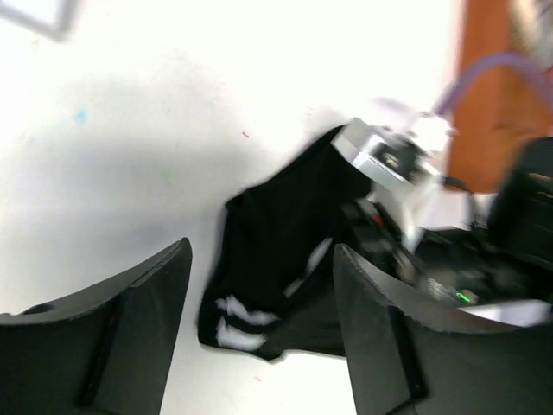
Guess how far the spot at [460, 200] is from the lens. Give it in mm. A rough figure will do. Number only.
497
Which sits in front relative to the camera, the spot at [263, 338] or the spot at [321, 143]?
spot at [263, 338]
For the log: distance between the spot at [170, 264] and the spot at [321, 143] in mm? A rough figure will do. Number only.
204
Estimate the camera's range to the spot at [352, 368]. Give it in mm. A rough figure will do. Number only.
114
